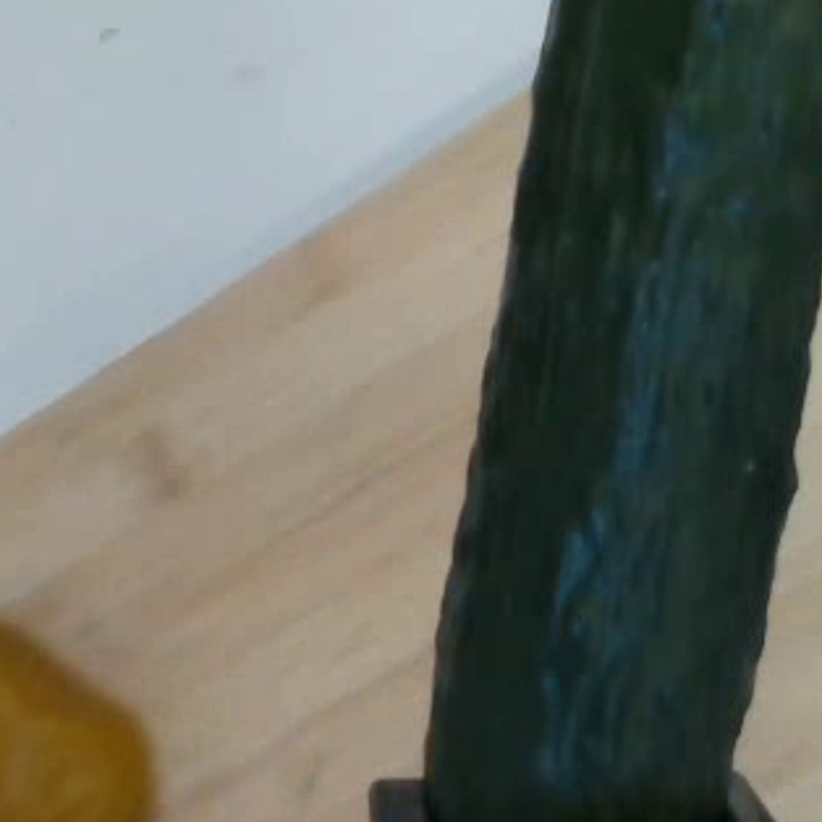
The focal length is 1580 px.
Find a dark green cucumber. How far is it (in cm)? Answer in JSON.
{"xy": [629, 488], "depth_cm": 15.4}
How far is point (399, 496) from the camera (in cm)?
42.5
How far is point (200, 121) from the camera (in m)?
0.468
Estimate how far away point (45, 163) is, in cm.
48.2
